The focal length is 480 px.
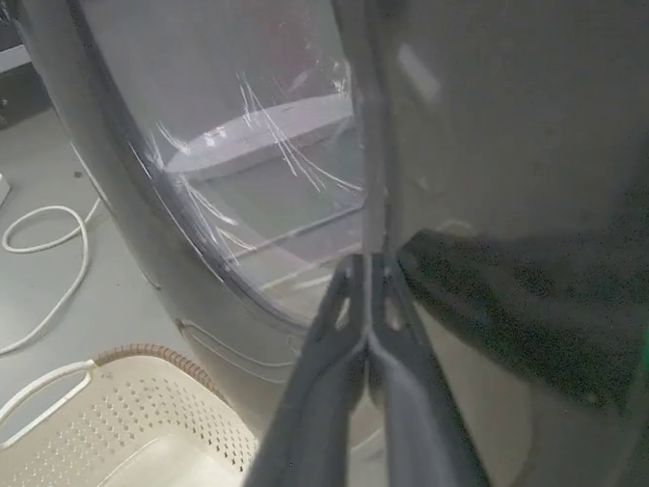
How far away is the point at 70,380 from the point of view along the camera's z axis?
2.046ft

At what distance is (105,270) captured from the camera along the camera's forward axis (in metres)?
0.77

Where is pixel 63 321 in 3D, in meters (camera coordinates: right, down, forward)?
(-0.379, 0.114, 0.703)

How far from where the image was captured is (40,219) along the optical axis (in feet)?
2.82

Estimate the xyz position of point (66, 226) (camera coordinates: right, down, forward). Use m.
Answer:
(-0.450, -0.030, 0.846)

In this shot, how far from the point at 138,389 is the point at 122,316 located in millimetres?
211

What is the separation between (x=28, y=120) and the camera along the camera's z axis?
1.10m

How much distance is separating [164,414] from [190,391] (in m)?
0.09

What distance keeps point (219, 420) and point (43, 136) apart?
33.78 inches

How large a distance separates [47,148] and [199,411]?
2.535 feet

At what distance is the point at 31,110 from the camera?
113.2 cm

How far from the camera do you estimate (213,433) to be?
0.53 m

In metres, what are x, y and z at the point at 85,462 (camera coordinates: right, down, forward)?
(-0.258, 0.236, 0.517)

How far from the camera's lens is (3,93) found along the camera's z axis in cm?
108.4

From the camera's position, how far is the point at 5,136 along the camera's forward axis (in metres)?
1.06

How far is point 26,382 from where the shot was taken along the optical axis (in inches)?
24.93
